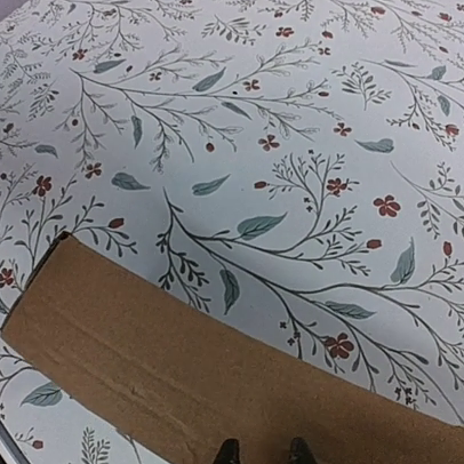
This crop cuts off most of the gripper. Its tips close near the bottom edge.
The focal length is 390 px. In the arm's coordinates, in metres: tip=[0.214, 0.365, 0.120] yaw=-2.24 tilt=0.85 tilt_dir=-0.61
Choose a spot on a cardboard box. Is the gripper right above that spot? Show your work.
Cardboard box: at (178, 380)
Spot straight below the gripper: (266, 447)
Gap right in the image ≈ -0.028 m
Gap up in the image ≈ 0.021 m
Image right, in the arm's axes = (cos(yaw), sin(yaw)) = (cos(-2.24), sin(-2.24)) = (-0.620, -0.784)
Image up, in the arm's axes = (-sin(yaw), cos(yaw)) = (0.784, -0.620)
Move = gap right * image right + gap up * image up = -0.028 * (-0.620, -0.784) + 0.021 * (0.784, -0.620) = (0.034, 0.009) m
Target = tip + move = (0.214, 0.365) + (0.034, 0.009) = (0.248, 0.374) m
Length of the move = sqrt(0.034^2 + 0.009^2) = 0.035 m
Lined up (within 0.02 m)? 0.035 >= 0.02, so no
